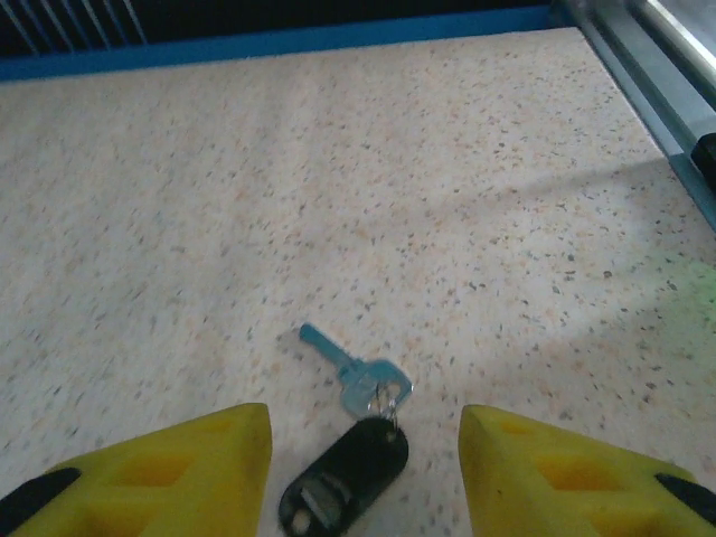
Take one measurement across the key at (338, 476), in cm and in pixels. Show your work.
True size ≈ 2.1 cm
Edges: (320, 458), (368, 506)
Apparent size = √((368 - 320)² + (506 - 458)²) = 68 px
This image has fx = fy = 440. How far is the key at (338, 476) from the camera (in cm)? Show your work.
Depth = focal length · true size / apparent size = 440 · 2.1 / 68 = 13.6 cm
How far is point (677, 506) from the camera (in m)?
0.056
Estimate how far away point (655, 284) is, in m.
0.177
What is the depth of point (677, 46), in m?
0.284
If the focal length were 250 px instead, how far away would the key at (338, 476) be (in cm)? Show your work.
Depth = focal length · true size / apparent size = 250 · 2.1 / 68 = 7.7 cm
